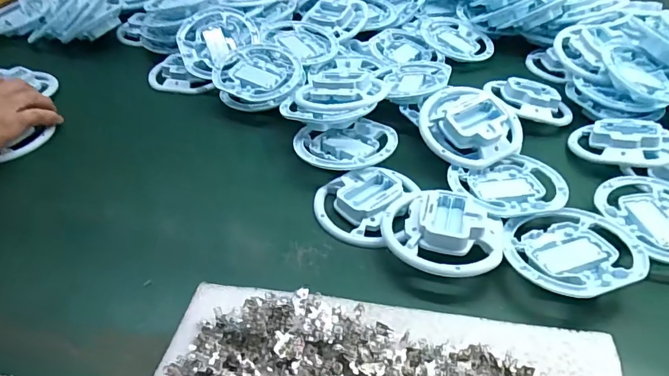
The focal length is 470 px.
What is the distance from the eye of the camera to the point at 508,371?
309 millimetres

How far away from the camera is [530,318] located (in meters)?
0.37

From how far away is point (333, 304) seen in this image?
0.35 m

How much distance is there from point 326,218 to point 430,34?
0.38 metres

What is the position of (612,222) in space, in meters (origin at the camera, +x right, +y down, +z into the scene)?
(0.241, 0.030, 0.408)

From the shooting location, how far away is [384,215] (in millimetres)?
413

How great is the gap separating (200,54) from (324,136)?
0.770ft

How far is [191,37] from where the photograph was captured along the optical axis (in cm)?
62.7

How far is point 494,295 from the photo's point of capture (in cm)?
38.9

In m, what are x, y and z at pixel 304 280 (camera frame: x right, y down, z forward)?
(-0.024, 0.076, 0.384)

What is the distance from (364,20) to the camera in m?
0.69

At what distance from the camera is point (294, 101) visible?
53.4 centimetres

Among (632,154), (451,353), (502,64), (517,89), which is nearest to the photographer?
(451,353)

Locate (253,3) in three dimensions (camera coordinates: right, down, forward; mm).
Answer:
(-129, -292, 746)

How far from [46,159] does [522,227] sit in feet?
1.64

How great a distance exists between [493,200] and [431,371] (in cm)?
18.7

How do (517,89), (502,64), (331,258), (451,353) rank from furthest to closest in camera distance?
(502,64)
(517,89)
(331,258)
(451,353)

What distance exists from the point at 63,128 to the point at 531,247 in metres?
0.53

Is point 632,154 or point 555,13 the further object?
point 555,13

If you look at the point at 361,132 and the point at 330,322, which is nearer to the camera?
the point at 330,322

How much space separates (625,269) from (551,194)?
0.10m

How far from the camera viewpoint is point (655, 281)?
39.5 cm

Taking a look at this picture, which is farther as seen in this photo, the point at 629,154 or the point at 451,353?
the point at 629,154
